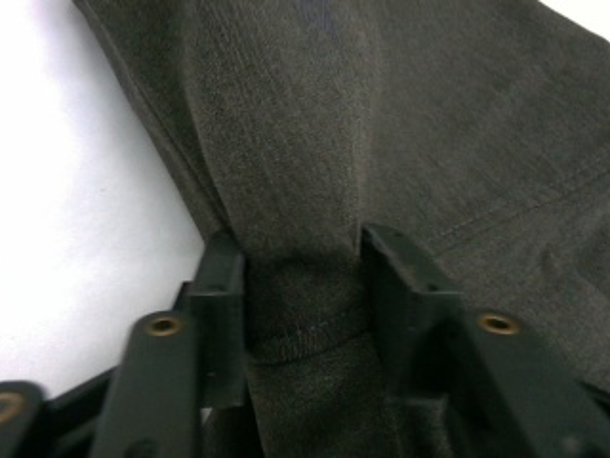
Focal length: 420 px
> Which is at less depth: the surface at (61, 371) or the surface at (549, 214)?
surface at (61, 371)
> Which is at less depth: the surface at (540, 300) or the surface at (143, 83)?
surface at (143, 83)
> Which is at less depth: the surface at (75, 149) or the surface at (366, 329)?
surface at (366, 329)
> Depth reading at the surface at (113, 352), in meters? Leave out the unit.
0.129
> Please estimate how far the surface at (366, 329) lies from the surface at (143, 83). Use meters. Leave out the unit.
0.090
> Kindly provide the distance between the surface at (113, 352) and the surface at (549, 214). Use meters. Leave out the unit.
0.213
